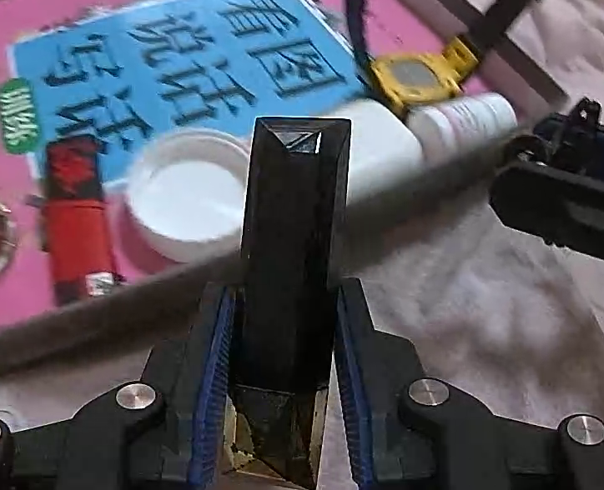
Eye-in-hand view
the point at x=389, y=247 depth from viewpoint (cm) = 21.1
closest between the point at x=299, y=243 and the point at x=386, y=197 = point at x=299, y=243
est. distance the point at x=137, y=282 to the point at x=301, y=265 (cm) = 5.9
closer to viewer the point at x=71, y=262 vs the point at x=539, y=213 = point at x=539, y=213
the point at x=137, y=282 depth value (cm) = 14.2
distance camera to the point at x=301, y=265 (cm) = 10.7
